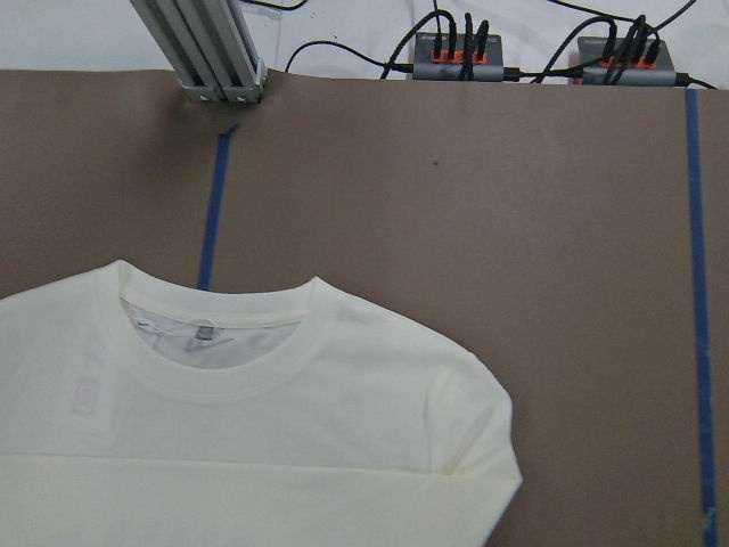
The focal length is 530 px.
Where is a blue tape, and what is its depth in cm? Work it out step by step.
Location: (223, 139)
Edge pixels: (200, 288), (228, 129)
Size in pixels = sqrt((228 - 200)**2 + (288 - 129)**2) = 161 px
True size ~ 14.3 cm
Distance = focal length * true size / size in pixels = 530 * 14.3 / 161 = 47.1 cm
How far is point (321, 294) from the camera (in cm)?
42.7
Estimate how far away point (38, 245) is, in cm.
44.8
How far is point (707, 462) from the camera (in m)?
0.389
